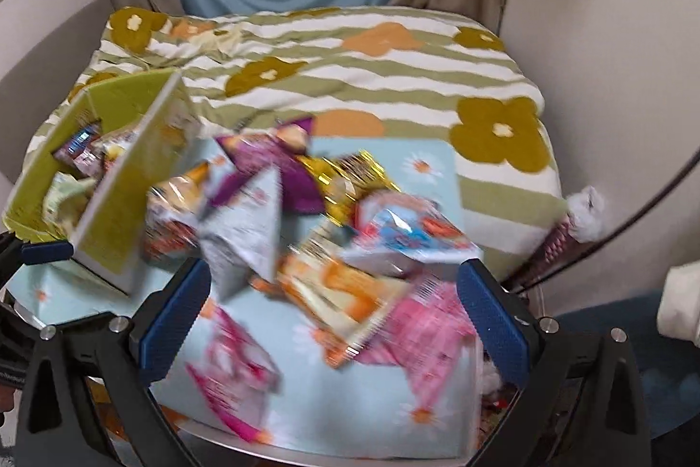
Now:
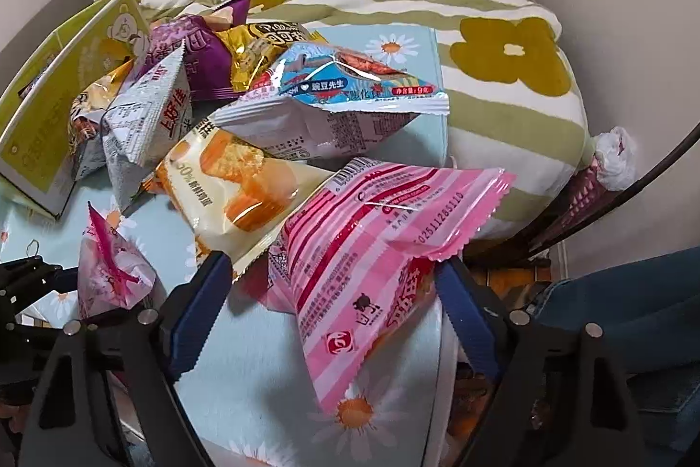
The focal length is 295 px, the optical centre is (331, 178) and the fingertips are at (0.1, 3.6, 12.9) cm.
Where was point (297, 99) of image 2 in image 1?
[402, 253]
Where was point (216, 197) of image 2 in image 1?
[340, 305]
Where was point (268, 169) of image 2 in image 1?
[372, 285]
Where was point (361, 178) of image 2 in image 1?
[436, 296]
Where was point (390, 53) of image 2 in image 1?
[422, 173]
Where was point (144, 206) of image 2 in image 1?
[244, 297]
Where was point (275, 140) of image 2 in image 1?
[375, 267]
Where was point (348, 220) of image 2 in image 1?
[432, 317]
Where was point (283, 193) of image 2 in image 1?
[381, 298]
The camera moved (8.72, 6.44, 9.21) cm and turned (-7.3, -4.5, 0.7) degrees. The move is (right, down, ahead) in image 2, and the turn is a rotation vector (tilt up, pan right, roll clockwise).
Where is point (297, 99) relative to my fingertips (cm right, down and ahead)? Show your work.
Same point in image 1: (402, 253)
Lens distortion: small
With the camera's turn undone = (402, 253) rotated by (7.3, 4.5, -0.7) degrees = (426, 214)
Shift in x = 426 - 297 = 129 px
Pixels from centre = 426 - 331 = 95 px
Depth = (focal length * move right - pixels from centre * move ahead) / shift = (295 * 8.72 - 95 * 9.21) / 129 = (2572.4 - 874.95) / 129 = 1697.45 / 129 = 13.2 cm
Right of the camera = (x - centre x) * depth / focal length = (297 - 331) * 13.2 / 295 = -1.5 cm
Down from the camera = (y - centre y) * depth / focal length = (99 - 178) * 13.2 / 295 = -3.5 cm
From the fingertips = (right, down, depth) - fingertips = (-1.5, -3.5, 13.2) - (0.1, 3.6, 12.9) = (-1.6, -7.1, 0.3) cm
Would the fingertips close on that exact spot? no
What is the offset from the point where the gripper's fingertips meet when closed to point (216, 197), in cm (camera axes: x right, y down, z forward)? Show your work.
Same point in image 1: (340, 305)
Lens distortion: small
With the camera's turn undone = (340, 305) rotated by (7.3, 4.5, -0.7) degrees = (364, 263)
Shift in x = 364 - 216 = 148 px
Pixels from centre = 364 - 331 = 33 px
Depth = (focal length * move right - pixels from centre * move ahead) / shift = (295 * 8.72 - 33 * 9.21) / 148 = (2572.4 - 303.93) / 148 = 2268.47 / 148 = 15.3 cm
Right of the camera ~ -6.4 cm
Down from the camera ~ 1.0 cm
From the fingertips = (right, down, depth) - fingertips = (-6.4, 1.0, 15.3) - (0.1, 3.6, 12.9) = (-6.5, -2.6, 2.4) cm
Would the fingertips close on that exact spot? no
